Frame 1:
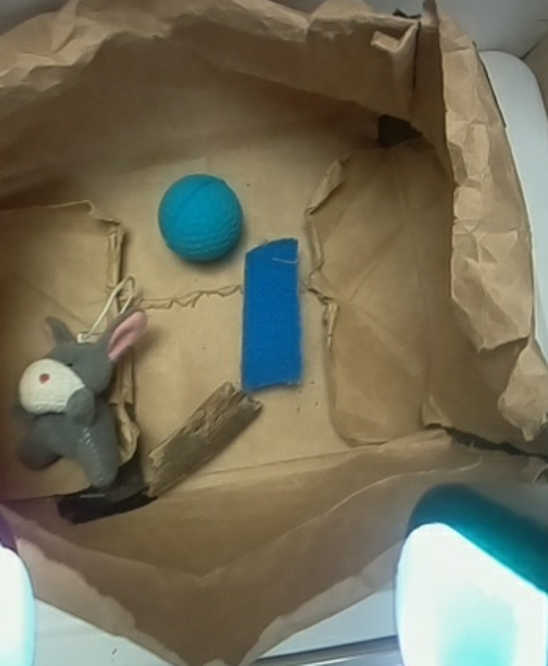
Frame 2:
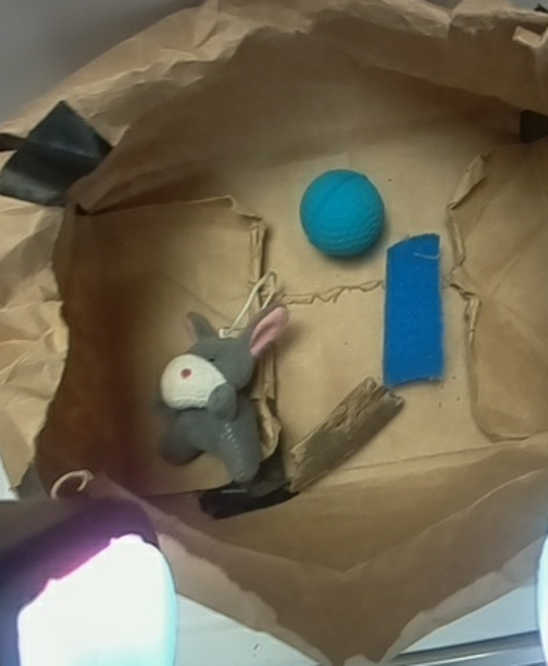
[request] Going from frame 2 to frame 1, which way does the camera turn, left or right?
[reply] Right
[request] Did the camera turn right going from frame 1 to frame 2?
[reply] No
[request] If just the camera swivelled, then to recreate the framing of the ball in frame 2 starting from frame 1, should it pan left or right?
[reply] Left
